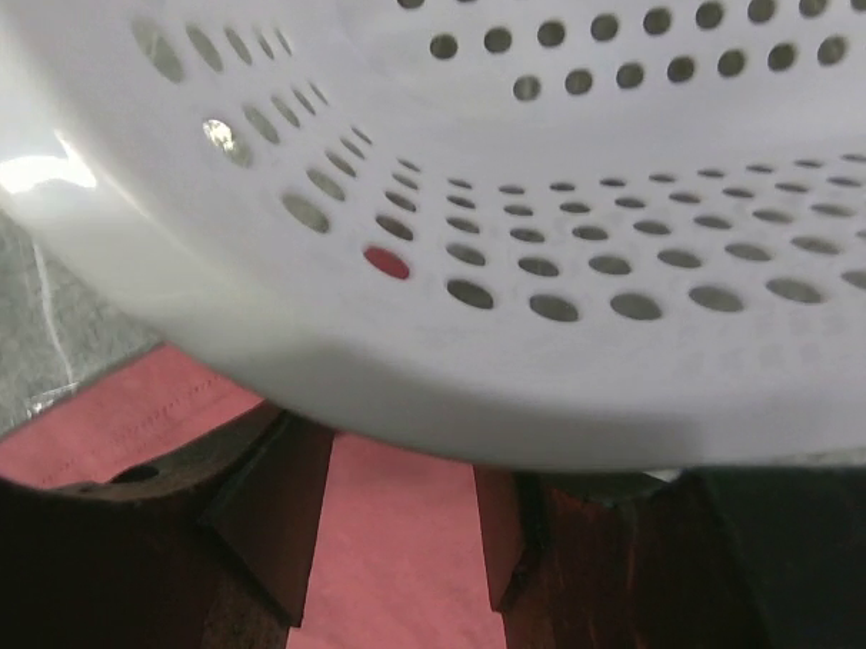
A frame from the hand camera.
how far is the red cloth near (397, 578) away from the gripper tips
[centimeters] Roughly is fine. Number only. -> 8
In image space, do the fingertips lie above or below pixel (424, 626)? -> above
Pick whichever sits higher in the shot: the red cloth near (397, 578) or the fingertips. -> the fingertips
